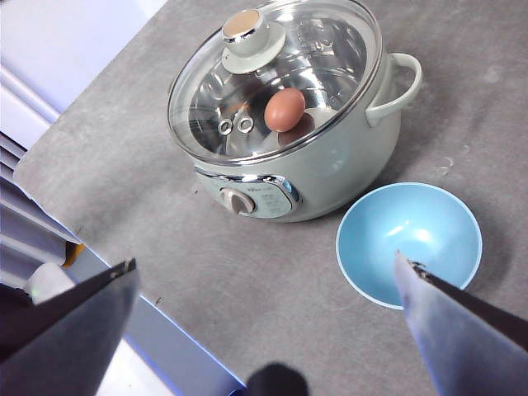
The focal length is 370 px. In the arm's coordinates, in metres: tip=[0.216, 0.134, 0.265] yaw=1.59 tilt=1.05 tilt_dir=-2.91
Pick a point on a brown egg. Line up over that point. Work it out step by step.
Brown egg: at (285, 110)
Where the gripper would land: (366, 392)
Gap right in the picture ≈ -0.039 m
Gap up in the picture ≈ 0.276 m
Picture right, in the arm's axes = (cos(yaw), sin(yaw)) = (cos(1.59), sin(1.59)) = (-0.019, 1.000)
Picture up, in the arm's axes = (-sin(yaw), cos(yaw)) = (-1.000, -0.019)
Move = gap right × picture right + gap up × picture up = -0.039 × (-0.019, 1.000) + 0.276 × (-1.000, -0.019) = (-0.275, -0.044) m
Target = tip + move = (0.216, 0.134) + (-0.275, -0.044) = (-0.059, 0.090) m
Length of the move = √((-0.275)² + (-0.044)²) = 0.278 m
Lined up already (within 0.02 m)? 0.278 ≥ 0.02, so no
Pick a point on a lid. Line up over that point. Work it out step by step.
Lid: at (330, 49)
Where the gripper would land: (366, 392)
Gap right in the picture ≈ 0.023 m (as if seen from straight overhead; perspective puts the point's pixel left of the landing spot)
Gap up in the picture ≈ 0.333 m
Picture right, in the arm's axes = (cos(yaw), sin(yaw)) = (cos(1.59), sin(1.59)) = (-0.019, 1.000)
Picture up, in the arm's axes = (-sin(yaw), cos(yaw)) = (-1.000, -0.019)
Move = gap right × picture right + gap up × picture up = 0.023 × (-0.019, 1.000) + 0.333 × (-1.000, -0.019) = (-0.333, 0.017) m
Target = tip + move = (0.216, 0.134) + (-0.333, 0.017) = (-0.117, 0.151) m
Length of the move = √((-0.333)² + 0.017²) = 0.333 m
Lined up already (within 0.02 m)? 0.333 ≥ 0.02, so no
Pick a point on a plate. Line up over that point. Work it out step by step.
Plate: at (408, 243)
Where the gripper would land: (366, 392)
Gap right in the picture ≈ 0.062 m
Gap up in the picture ≈ 0.125 m
Picture right, in the arm's axes = (cos(yaw), sin(yaw)) = (cos(1.59), sin(1.59)) = (-0.019, 1.000)
Picture up, in the arm's axes = (-sin(yaw), cos(yaw)) = (-1.000, -0.019)
Move = gap right × picture right + gap up × picture up = 0.062 × (-0.019, 1.000) + 0.125 × (-1.000, -0.019) = (-0.126, 0.060) m
Target = tip + move = (0.216, 0.134) + (-0.126, 0.060) = (0.090, 0.194) m
Length of the move = √((-0.126)² + 0.060²) = 0.140 m
Lined up already (within 0.02 m)? 0.140 ≥ 0.02, so no
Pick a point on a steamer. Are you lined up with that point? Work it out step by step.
Steamer: at (346, 173)
Where the gripper would land: (366, 392)
Gap right in the picture ≈ 0.018 m (as if seen from straight overhead; perspective puts the point's pixel left of the landing spot)
Gap up in the picture ≈ 0.178 m
Picture right, in the arm's axes = (cos(yaw), sin(yaw)) = (cos(1.59), sin(1.59)) = (-0.019, 1.000)
Picture up, in the arm's axes = (-sin(yaw), cos(yaw)) = (-1.000, -0.019)
Move = gap right × picture right + gap up × picture up = 0.018 × (-0.019, 1.000) + 0.178 × (-1.000, -0.019) = (-0.178, 0.015) m
Target = tip + move = (0.216, 0.134) + (-0.178, 0.015) = (0.038, 0.149) m
Length of the move = √((-0.178)² + 0.015²) = 0.179 m
Lined up (within 0.02 m)? 0.179 ≥ 0.02, so no
